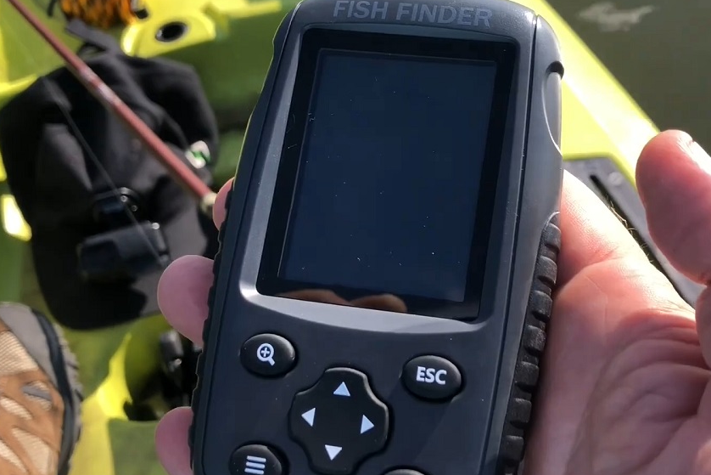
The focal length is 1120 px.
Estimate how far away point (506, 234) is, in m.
0.243
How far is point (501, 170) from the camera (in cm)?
24.8
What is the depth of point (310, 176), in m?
0.259
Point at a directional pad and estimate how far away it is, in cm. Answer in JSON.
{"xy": [338, 422], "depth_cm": 23.5}
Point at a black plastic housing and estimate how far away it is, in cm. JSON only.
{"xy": [384, 333], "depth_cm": 24.0}
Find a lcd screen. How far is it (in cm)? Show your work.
Pixel: (389, 176)
Endpoints: (363, 291), (418, 58)
Size in pixels = √((418 − 363)² + (291 − 58)²) = 239 px
Physical size ≈ 5.4 cm
Distance from the camera = focal length × physical size ÷ size in pixels = 1120 × 5.4 ÷ 239 = 25.3 cm
